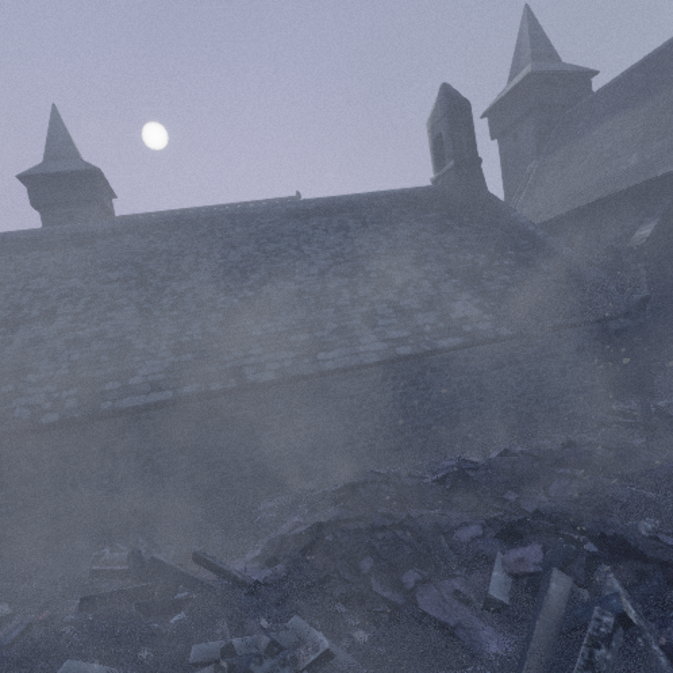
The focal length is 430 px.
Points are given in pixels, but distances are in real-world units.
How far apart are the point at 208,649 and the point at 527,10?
111 feet

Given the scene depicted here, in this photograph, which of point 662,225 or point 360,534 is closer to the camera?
point 360,534

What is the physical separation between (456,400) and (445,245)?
20.0 ft

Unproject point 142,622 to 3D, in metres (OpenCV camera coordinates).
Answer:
(-2.78, 4.09, 5.77)

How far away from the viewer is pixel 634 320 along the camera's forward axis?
13069 millimetres

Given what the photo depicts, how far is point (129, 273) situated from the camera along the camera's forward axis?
13.5 m

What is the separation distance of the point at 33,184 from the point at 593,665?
101 feet

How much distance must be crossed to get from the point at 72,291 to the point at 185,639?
1097 centimetres

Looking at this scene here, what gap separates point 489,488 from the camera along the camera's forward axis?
7.37m

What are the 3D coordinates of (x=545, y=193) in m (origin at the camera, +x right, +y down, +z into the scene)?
(10.40, -7.04, 22.75)

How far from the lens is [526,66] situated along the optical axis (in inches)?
1028

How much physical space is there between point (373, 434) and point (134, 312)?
7.40 meters

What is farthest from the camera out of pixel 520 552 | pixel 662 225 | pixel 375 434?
pixel 662 225

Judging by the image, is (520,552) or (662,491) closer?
(520,552)

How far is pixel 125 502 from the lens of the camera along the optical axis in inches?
376

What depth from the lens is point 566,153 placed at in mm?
22822

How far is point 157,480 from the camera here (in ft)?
32.0

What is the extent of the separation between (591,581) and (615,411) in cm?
767

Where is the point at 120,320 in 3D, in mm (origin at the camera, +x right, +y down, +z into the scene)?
(-5920, -400, 11661)

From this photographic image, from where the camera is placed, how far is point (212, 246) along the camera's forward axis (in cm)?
1485

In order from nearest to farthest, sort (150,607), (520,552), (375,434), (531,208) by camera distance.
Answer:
(520,552), (150,607), (375,434), (531,208)

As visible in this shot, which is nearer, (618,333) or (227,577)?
(227,577)

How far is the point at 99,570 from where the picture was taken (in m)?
6.78
